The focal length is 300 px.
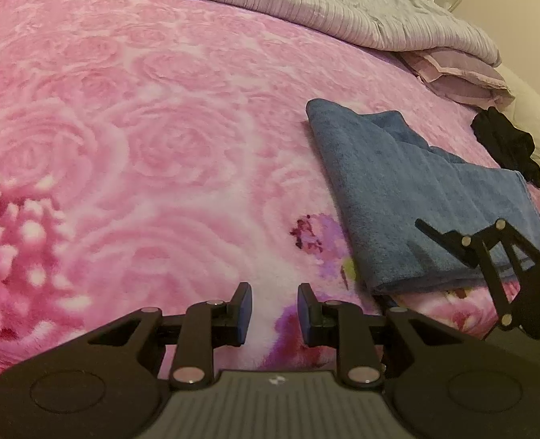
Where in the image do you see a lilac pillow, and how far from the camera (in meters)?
(462, 78), 0.855 meters

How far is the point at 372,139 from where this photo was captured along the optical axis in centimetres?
31.1

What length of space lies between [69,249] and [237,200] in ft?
0.40

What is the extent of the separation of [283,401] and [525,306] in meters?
0.18

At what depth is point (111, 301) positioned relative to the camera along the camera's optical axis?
14.0cm

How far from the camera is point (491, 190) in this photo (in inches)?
14.65

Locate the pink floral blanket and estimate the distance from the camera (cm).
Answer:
(121, 141), 21.5 cm

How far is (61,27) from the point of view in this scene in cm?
33.4

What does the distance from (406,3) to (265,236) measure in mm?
1314

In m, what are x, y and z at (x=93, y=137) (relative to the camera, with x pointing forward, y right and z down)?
(0.206, -0.145, -0.066)

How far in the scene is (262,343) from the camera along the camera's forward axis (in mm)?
158

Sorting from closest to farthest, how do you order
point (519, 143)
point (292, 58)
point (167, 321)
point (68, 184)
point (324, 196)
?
point (167, 321) → point (68, 184) → point (324, 196) → point (292, 58) → point (519, 143)

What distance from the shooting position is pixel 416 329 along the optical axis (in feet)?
0.27

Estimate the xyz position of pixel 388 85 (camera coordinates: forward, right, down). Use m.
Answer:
(0.645, 0.294, -0.333)

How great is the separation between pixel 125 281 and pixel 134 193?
66 mm

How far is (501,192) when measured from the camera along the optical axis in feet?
1.23

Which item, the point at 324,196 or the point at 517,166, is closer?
the point at 324,196

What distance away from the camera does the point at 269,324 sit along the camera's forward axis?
0.17m

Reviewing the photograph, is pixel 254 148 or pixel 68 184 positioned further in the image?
pixel 254 148

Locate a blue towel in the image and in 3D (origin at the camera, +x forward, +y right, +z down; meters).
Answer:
(422, 201), at (0.282, 0.159, -0.019)
